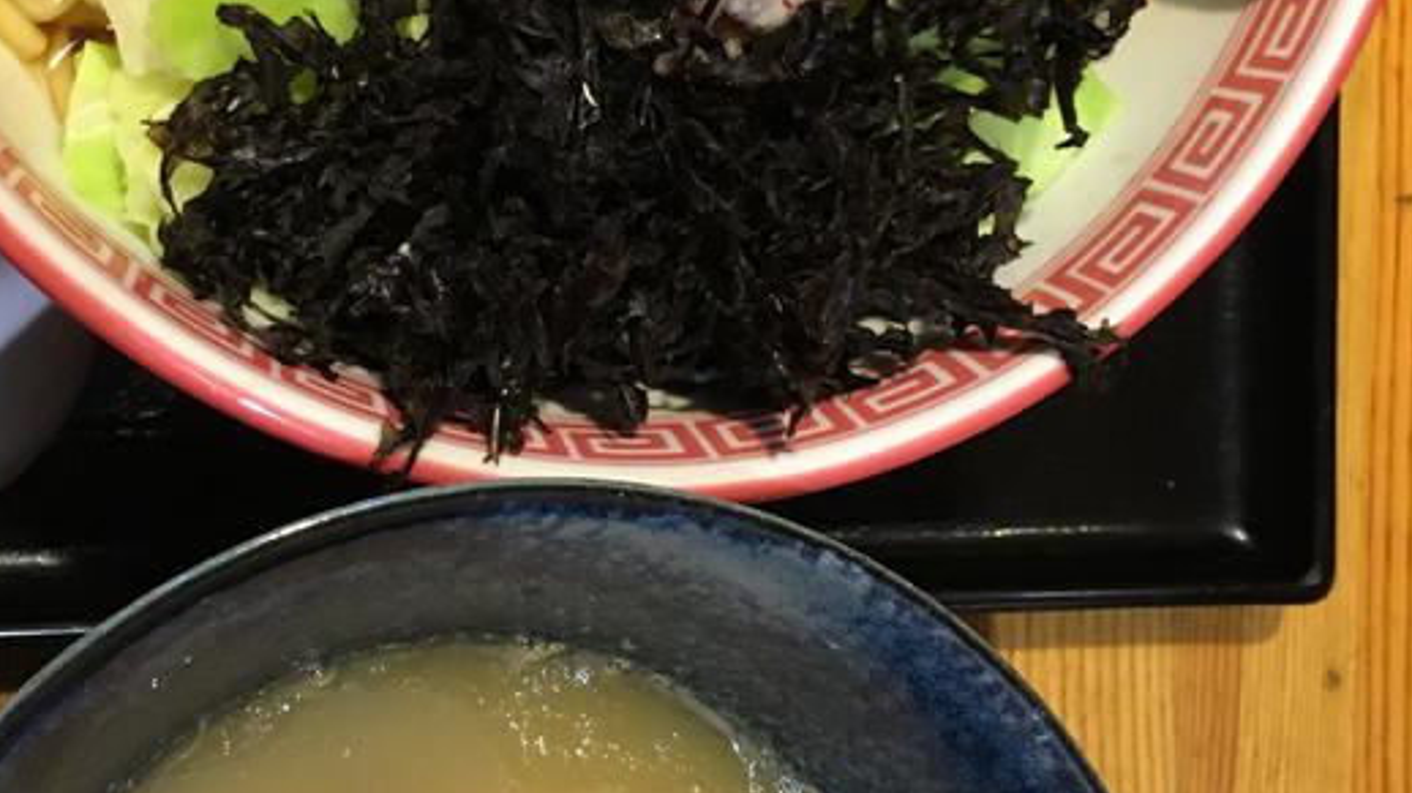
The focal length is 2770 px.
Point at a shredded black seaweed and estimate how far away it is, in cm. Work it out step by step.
Pixel: (639, 153)
Opposite edges: (167, 224), (1127, 23)
Size in the image = sqrt((1127 - 167)^2 + (224 - 23)^2) = 981 px
Actual size: about 10.6 cm
Distance = focal length * actual size / size in the image = 2770 * 10.6 / 981 = 29.9 cm
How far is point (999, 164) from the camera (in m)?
0.315
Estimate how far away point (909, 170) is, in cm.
30.9
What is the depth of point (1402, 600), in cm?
38.0
